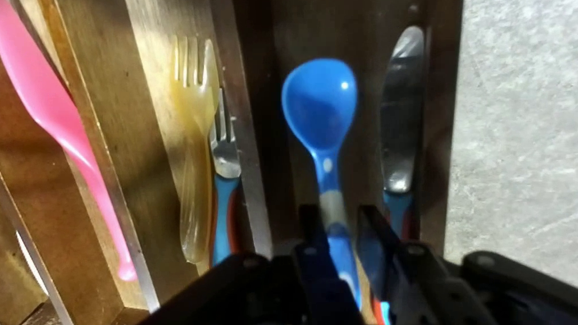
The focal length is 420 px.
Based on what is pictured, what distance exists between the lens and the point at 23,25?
19.7 centimetres

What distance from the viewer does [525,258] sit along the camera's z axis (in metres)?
0.96

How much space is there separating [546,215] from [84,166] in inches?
36.94

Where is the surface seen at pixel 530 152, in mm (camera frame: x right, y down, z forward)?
(471, -19, 851)

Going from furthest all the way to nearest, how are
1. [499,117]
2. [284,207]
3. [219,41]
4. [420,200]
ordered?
[499,117] → [284,207] → [420,200] → [219,41]

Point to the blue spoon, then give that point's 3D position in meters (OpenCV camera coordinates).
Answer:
[327, 176], at (0.015, 0.005, 0.165)

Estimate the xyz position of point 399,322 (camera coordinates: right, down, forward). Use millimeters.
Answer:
(33, 47, 124)

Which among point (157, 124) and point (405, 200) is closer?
point (405, 200)

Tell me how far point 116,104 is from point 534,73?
80.8 cm

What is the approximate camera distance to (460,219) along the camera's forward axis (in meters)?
0.95

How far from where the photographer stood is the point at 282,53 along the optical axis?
0.18 m

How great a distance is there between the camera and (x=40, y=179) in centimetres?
23.2

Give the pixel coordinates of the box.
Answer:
(443, 104)

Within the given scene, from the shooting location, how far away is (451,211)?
94.6 centimetres

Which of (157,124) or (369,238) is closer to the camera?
(369,238)

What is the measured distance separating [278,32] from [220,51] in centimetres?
3.6

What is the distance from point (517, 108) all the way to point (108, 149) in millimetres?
822

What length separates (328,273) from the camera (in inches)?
4.48

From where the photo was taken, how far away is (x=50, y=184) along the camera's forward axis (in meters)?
0.24

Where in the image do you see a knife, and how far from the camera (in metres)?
(399, 138), 0.171 metres
